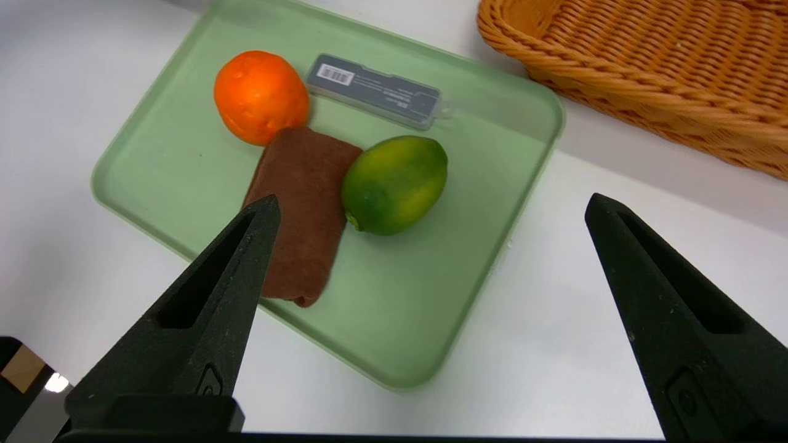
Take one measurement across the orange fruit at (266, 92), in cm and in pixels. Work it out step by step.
Physical size ≈ 7.0 cm
Edge pixels: (221, 116), (298, 75)
Size in pixels = √((298 − 221)² + (116 − 75)²) = 87 px
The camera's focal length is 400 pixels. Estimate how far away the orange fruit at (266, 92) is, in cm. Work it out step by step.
Distance = focal length × physical size / size in pixels = 400 × 7.0 / 87 = 32.2 cm
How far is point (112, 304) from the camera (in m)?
0.356
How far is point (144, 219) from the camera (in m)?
0.374
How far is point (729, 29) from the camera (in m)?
0.319
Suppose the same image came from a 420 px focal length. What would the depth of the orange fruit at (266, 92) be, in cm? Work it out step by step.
Distance = focal length × physical size / size in pixels = 420 × 7.0 / 87 = 33.8 cm
